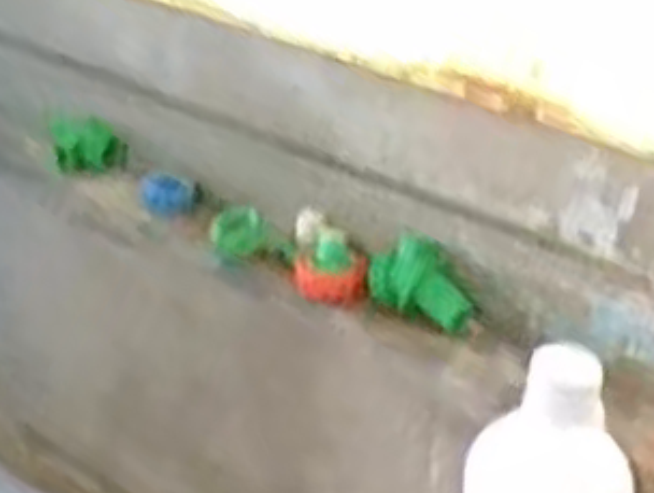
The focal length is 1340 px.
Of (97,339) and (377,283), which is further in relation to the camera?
(97,339)

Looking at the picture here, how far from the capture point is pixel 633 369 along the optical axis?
65.4cm

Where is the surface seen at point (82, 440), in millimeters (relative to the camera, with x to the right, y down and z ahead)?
(-166, 132, 929)

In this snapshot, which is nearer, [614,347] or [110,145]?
[614,347]

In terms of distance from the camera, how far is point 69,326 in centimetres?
89.4

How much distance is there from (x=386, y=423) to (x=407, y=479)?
34 millimetres

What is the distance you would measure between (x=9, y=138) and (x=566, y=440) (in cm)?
49.8

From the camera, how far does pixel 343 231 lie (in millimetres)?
759

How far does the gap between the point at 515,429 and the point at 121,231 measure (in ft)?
1.073

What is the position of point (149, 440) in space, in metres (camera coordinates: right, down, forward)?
(-0.115, 0.126, 0.880)

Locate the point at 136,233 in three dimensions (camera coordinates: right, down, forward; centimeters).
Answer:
(-11.2, -0.7, 80.7)

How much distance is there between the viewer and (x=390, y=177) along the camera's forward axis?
2.435 feet

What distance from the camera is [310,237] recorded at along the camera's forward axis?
0.742 m

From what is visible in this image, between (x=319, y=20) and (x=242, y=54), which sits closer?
(x=242, y=54)

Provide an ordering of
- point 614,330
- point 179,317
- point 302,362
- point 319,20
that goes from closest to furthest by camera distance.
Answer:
point 614,330 < point 302,362 < point 179,317 < point 319,20

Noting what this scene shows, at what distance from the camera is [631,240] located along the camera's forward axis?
648 mm

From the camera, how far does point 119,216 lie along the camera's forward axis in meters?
0.807

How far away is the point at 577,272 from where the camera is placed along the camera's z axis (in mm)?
671

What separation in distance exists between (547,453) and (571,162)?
17.2 centimetres

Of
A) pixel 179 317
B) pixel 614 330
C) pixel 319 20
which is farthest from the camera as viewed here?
pixel 319 20

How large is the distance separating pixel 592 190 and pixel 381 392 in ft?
0.498

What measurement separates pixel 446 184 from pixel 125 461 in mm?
324

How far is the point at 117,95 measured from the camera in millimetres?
873
